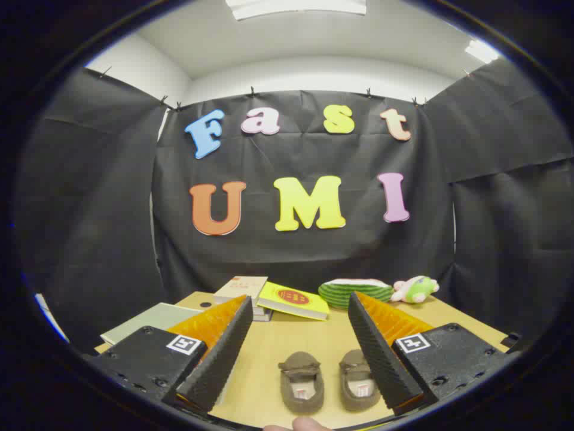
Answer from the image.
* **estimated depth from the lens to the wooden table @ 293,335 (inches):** 20.4
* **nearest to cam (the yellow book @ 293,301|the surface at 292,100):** yellow book @ 293,301
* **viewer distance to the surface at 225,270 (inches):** 38.9
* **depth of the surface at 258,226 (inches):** 40.1
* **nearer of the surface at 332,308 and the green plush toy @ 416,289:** green plush toy @ 416,289
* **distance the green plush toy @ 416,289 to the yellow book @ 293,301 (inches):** 19.0
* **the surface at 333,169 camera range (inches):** 41.1
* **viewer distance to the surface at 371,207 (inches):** 39.1
